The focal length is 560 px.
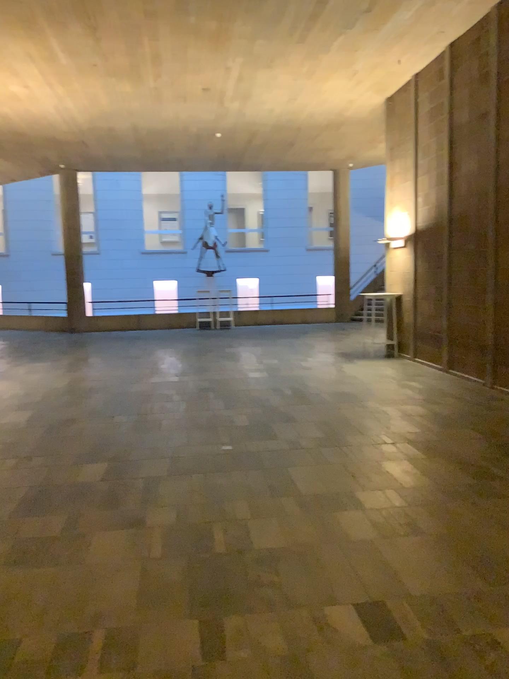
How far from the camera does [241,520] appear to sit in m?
3.57

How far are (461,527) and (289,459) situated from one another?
5.33 feet

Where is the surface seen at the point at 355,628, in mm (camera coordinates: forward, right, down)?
(2465, 446, 1299)

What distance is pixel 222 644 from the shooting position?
2377mm

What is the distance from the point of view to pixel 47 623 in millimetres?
2547

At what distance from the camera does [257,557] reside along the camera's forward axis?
3086 mm

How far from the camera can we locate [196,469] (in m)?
4.48

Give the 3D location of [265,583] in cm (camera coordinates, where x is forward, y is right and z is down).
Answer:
(282, 6, 126)

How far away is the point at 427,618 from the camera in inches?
99.3

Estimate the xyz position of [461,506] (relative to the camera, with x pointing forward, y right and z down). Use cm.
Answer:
(370, 137, 115)

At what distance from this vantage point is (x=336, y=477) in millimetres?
4266

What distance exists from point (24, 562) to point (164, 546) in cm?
76

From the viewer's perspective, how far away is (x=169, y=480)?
4.26 meters

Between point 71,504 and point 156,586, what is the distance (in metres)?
1.29

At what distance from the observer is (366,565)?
117 inches
